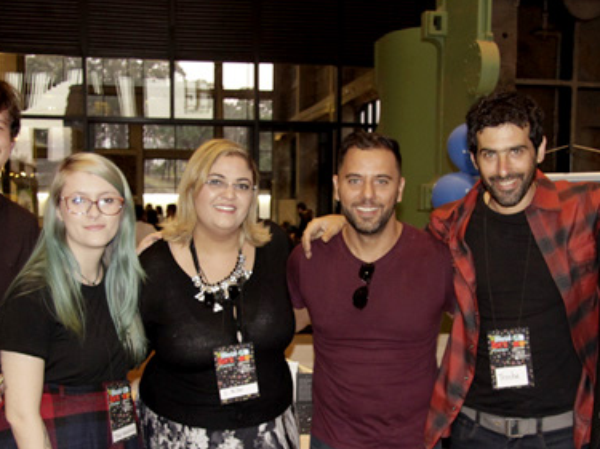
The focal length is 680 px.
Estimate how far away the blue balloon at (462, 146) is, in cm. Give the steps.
Opposite edges: (460, 124), (471, 175)
Actual span ≈ 29.3 cm
Span in the image = sqrt((471 - 460)^2 + (175 - 124)^2) = 52 px
Depth = focal length * actual span / span in the image = 680 * 29.3 / 52 = 383.2 cm
